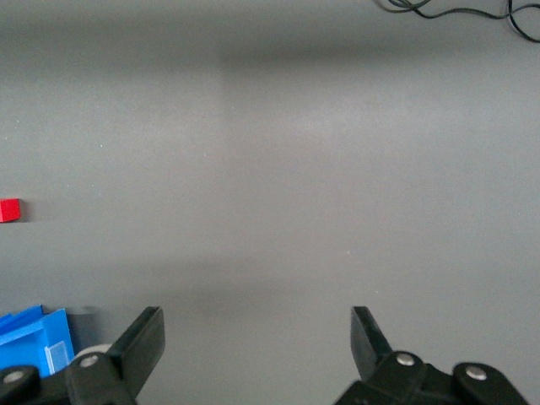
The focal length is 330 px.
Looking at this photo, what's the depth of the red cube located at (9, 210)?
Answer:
21.9 in.
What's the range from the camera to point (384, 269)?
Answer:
21.9 in.
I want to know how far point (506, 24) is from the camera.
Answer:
19.9 in.
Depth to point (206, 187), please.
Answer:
21.7 in.
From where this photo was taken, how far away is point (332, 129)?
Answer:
21.0 in.
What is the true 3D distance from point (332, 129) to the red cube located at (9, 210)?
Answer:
22.3 in.
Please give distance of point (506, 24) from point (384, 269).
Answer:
17.0 in.
